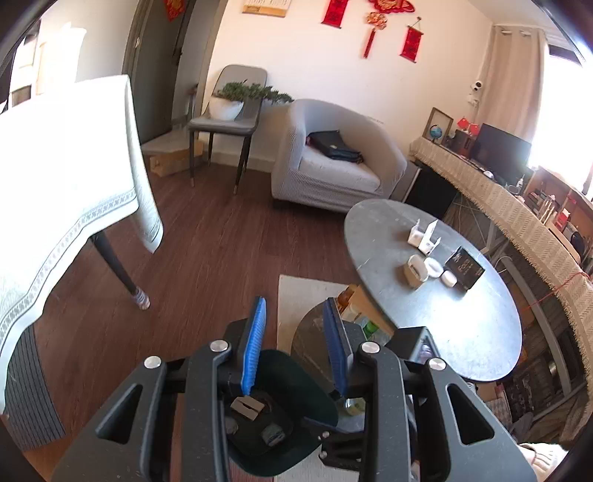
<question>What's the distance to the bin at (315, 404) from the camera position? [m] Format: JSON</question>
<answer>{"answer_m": 0.407}</answer>
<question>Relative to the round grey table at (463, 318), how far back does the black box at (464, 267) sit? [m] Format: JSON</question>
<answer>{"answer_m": 0.064}</answer>
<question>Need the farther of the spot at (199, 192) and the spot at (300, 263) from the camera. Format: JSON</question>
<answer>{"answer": "spot at (199, 192)"}</answer>
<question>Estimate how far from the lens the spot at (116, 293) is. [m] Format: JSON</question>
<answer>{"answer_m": 0.672}</answer>
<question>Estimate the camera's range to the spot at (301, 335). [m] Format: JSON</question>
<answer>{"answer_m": 0.633}</answer>
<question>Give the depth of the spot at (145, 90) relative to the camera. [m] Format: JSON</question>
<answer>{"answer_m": 1.483}</answer>
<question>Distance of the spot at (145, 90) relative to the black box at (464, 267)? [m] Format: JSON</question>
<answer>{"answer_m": 2.644}</answer>
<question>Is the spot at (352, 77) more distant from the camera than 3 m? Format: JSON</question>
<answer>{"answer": false}</answer>
